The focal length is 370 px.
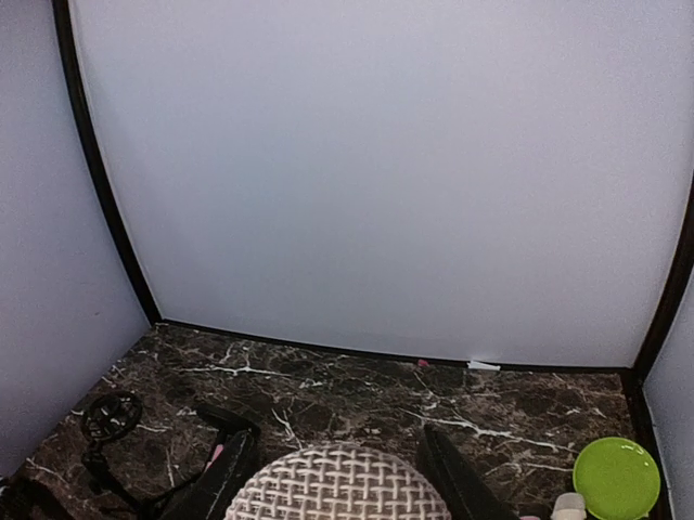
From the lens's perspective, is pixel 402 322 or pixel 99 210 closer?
pixel 402 322

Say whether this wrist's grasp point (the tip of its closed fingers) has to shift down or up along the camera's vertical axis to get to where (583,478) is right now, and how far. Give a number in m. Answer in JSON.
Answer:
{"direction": "down", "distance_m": 0.266}

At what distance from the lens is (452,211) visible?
1.844ft

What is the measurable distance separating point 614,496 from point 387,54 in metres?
0.724

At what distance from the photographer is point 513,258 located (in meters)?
0.563

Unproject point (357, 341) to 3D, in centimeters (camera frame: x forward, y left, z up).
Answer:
(76.0, -4.2, -16.8)

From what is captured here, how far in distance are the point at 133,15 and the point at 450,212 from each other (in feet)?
2.341

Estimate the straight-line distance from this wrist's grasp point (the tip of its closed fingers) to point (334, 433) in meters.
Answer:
0.535

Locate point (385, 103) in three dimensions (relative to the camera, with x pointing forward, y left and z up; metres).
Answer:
(0.514, -0.072, 0.233)

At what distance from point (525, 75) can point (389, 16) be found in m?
0.207

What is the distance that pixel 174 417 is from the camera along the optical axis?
62.9 cm

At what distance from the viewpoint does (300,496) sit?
0.063m

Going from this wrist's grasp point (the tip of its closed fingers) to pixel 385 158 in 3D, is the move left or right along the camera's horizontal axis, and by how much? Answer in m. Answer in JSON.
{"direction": "right", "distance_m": 0.074}

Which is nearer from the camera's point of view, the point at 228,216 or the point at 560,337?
the point at 560,337

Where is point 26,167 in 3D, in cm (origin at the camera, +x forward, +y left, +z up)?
(58.4, 66.3, 20.0)

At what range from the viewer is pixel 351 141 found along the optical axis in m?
0.560

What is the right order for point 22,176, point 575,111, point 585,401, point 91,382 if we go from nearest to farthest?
point 575,111 < point 585,401 < point 22,176 < point 91,382

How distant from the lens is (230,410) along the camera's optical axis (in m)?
0.641

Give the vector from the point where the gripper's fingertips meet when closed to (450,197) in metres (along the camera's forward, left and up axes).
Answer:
(0.459, -0.175, 0.150)

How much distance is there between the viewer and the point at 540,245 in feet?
1.757

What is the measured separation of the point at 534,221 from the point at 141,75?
77.1 cm

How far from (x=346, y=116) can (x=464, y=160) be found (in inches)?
7.54

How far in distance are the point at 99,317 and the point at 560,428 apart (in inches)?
40.11

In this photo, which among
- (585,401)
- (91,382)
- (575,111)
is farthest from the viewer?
(91,382)

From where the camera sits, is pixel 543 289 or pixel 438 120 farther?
pixel 543 289

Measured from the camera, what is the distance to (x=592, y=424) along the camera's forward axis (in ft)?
1.567

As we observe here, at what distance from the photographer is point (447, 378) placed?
64.2 centimetres
